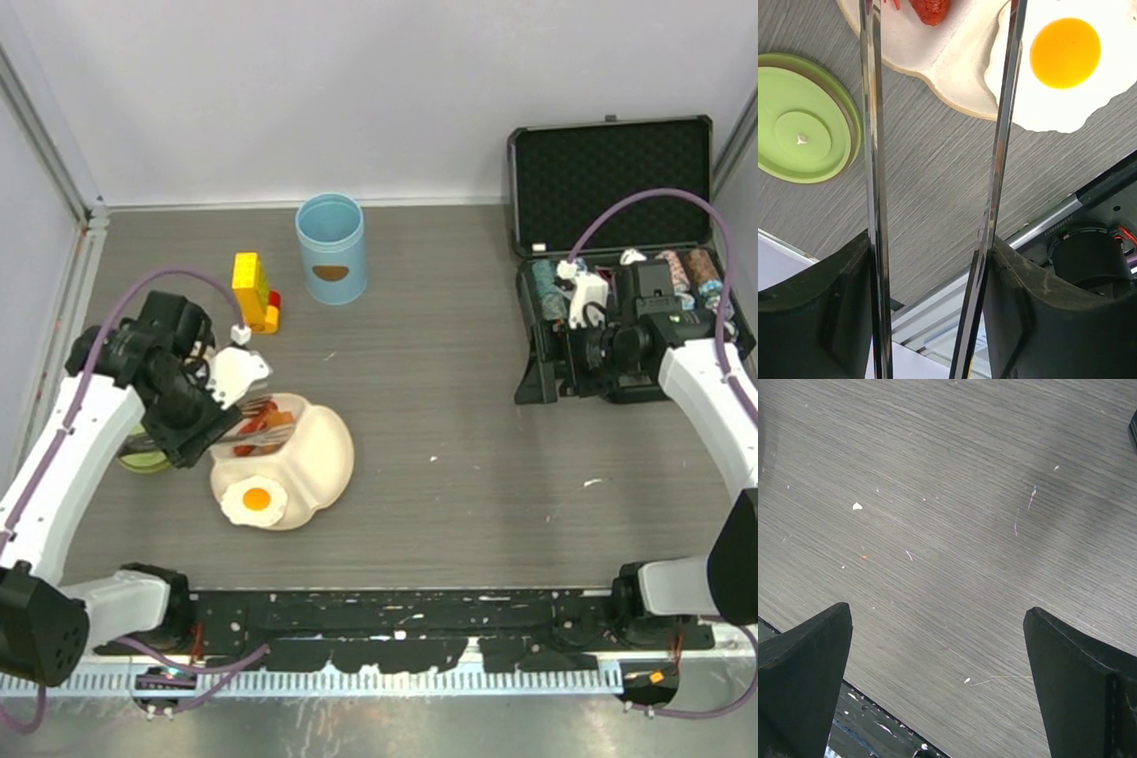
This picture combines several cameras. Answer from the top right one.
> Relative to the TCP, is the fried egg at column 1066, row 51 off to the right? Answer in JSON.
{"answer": true}
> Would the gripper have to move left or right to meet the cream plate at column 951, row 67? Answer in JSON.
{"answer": "right"}
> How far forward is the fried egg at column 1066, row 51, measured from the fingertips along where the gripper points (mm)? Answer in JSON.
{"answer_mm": 109}
